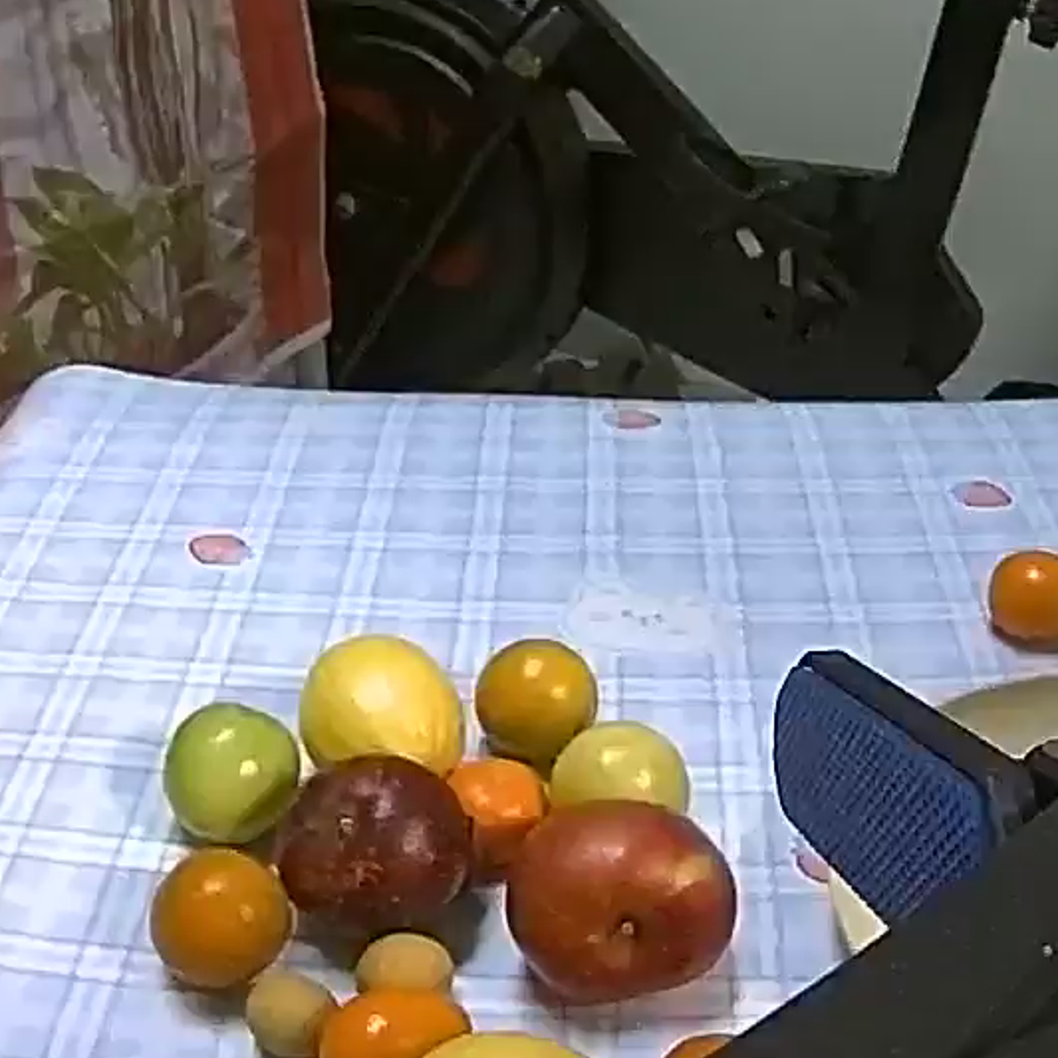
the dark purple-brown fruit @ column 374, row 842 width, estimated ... 5 cm
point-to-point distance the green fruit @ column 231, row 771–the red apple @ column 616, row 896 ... 13 cm
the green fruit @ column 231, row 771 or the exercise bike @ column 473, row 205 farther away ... the exercise bike
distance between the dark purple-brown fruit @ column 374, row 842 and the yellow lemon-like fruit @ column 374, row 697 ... 7 cm
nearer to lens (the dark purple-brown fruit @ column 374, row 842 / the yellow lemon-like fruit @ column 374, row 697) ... the dark purple-brown fruit
